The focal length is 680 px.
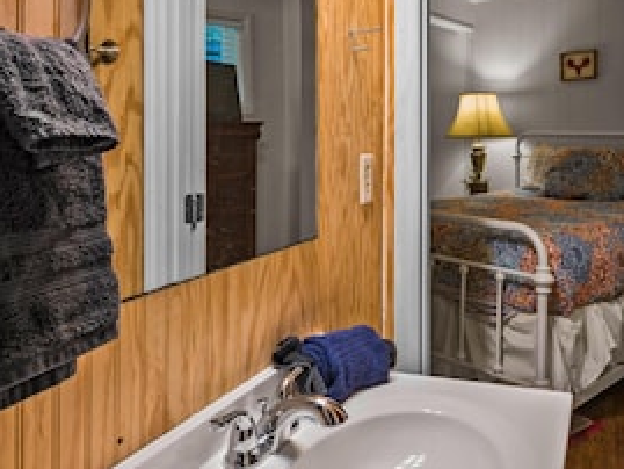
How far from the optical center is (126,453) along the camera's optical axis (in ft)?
2.89

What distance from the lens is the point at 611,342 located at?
2.50m

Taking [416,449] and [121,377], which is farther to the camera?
[416,449]

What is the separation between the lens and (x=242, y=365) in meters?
1.10

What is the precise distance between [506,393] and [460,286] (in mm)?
1209

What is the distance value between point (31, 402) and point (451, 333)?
6.12 feet

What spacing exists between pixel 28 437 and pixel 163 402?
211mm

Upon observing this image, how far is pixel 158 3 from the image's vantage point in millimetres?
856

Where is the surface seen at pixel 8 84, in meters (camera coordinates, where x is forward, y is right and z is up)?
(0.55, -0.23, 0.12)

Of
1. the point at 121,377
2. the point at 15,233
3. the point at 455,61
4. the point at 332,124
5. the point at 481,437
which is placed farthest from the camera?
the point at 455,61

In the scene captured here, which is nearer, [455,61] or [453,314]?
[453,314]

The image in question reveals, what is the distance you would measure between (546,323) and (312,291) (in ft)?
3.92

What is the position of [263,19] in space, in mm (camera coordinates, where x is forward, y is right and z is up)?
(1063, -73, 341)

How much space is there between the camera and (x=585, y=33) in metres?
3.54

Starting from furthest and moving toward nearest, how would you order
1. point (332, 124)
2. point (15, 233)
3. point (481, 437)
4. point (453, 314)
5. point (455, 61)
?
point (455, 61)
point (453, 314)
point (332, 124)
point (481, 437)
point (15, 233)

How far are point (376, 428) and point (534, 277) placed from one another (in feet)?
4.10

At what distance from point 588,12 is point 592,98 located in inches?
19.3

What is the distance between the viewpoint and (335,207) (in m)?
1.34

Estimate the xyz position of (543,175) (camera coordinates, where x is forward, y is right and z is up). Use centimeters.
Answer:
(348, 125, 32)

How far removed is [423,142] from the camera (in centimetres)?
149

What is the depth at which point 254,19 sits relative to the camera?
1042 millimetres

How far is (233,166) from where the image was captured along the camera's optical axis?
1.03 meters

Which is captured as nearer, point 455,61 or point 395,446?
point 395,446
